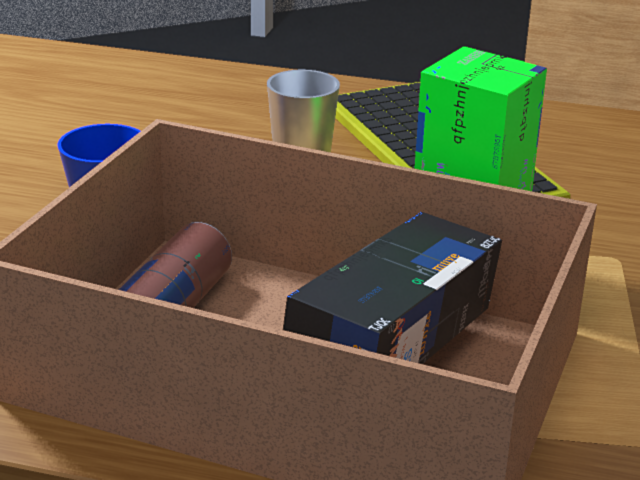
> If you measured from the camera, would the box at pixel (401, 291) or point (219, 145) be closer?
box at pixel (401, 291)
> Range to point (363, 306)? Use millimetres. Just the number.
813
> Given 360 millimetres, is point (299, 339) nearer the camera than that?
no
> In three-dimensional space, how far apart are point (219, 145) and the box at pixel (401, 291)? Use millimetres. Just the number.
265
> camera distance: point (95, 341) less than point (299, 29)?
yes
> How far off is point (299, 29) from point (271, 316)? Use millimetres. Just the number.
2755
> Let me know whether point (271, 316) is farther from the camera than 2200 millimetres.
no
> Is the gap between the camera and point (114, 381) smaller than 1000 millimetres?
yes
